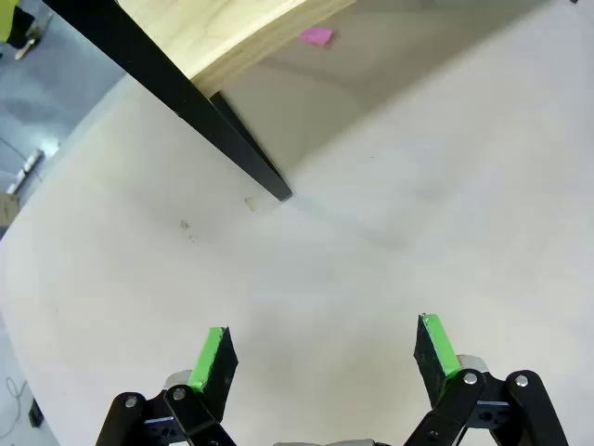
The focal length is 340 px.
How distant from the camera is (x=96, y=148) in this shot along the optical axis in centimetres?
29.9

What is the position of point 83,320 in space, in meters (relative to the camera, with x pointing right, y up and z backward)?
(-0.213, -0.090, -0.276)

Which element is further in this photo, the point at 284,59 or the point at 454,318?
the point at 284,59

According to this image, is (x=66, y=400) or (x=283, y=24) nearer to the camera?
(x=283, y=24)

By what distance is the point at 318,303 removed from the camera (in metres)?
0.24

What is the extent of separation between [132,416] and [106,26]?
0.346 ft

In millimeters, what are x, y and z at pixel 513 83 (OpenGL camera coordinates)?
(182, 124, -229)

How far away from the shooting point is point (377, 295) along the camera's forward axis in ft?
0.76

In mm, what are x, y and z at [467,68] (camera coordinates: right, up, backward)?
(141, 135, -238)

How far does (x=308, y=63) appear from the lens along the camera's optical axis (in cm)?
26.5

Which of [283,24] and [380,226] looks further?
[380,226]

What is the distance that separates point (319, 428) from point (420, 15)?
0.36m

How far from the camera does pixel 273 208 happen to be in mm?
253

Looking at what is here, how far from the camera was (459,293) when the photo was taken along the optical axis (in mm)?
220

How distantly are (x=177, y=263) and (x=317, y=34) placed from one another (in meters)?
0.23

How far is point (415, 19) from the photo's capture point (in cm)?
25.3

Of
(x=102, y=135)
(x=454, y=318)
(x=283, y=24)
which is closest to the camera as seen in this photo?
(x=283, y=24)

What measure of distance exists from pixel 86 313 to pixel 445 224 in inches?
12.91

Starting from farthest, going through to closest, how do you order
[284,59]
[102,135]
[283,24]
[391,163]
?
[102,135]
[284,59]
[391,163]
[283,24]

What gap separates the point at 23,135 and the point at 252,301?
219.4 centimetres

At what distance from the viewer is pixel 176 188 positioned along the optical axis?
272 millimetres

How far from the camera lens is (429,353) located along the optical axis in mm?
112

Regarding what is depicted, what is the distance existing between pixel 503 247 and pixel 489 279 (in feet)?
0.09
